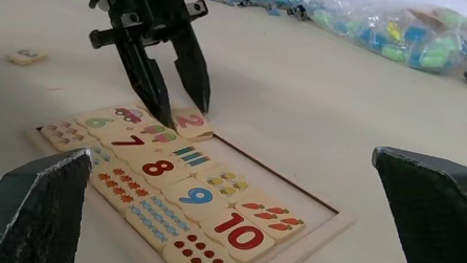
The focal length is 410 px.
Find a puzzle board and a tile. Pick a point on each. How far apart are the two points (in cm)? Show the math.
Puzzle board: pixel (216, 250), depth ≈ 21.7 cm
Tile: pixel (243, 240), depth ≈ 22.6 cm
Difference in the image plane ≈ 1.6 cm
Depth difference = 22.6 - 21.7 = 0.9 cm
Total distance = sqrt(difference in the image plane^2 + depth difference^2) = sqrt(1.6^2 + 0.9^2) = 1.8 cm
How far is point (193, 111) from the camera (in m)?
0.361
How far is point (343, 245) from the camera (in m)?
0.238
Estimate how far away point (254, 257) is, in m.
0.216
